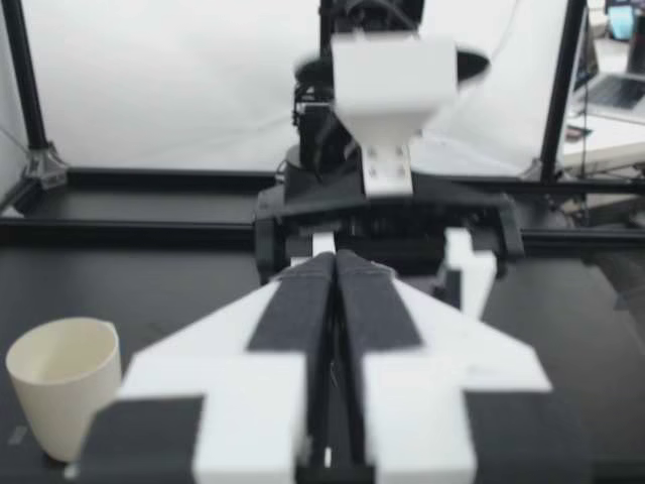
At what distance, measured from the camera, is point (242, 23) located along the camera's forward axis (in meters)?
0.967

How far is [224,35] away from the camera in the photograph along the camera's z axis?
96.8cm

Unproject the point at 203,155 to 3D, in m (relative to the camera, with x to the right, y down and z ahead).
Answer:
(-0.226, -0.135, 1.046)

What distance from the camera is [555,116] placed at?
36.07 inches

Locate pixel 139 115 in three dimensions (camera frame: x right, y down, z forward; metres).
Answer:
(-0.309, -0.188, 0.981)

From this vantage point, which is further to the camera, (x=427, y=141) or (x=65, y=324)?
(x=427, y=141)

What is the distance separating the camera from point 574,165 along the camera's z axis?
103.1 cm

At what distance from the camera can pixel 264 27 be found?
0.977 meters

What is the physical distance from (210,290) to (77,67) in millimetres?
451

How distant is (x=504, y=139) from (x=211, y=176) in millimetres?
434

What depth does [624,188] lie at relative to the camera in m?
0.925

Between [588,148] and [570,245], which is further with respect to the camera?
[588,148]

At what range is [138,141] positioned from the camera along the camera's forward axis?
995mm

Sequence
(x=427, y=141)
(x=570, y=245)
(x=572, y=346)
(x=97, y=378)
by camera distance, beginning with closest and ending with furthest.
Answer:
(x=97, y=378)
(x=572, y=346)
(x=570, y=245)
(x=427, y=141)

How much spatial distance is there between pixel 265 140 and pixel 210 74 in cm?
14.2

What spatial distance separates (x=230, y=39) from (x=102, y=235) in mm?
383

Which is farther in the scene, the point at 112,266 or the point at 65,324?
the point at 112,266

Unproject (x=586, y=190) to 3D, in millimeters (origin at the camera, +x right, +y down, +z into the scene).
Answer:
(348, -70, 920)

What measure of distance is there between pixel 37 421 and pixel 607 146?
95.3 cm

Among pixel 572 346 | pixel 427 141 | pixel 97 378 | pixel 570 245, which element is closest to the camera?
pixel 97 378

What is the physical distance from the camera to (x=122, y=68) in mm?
939

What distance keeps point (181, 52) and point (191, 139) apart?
0.451 feet

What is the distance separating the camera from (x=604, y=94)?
135.2 centimetres
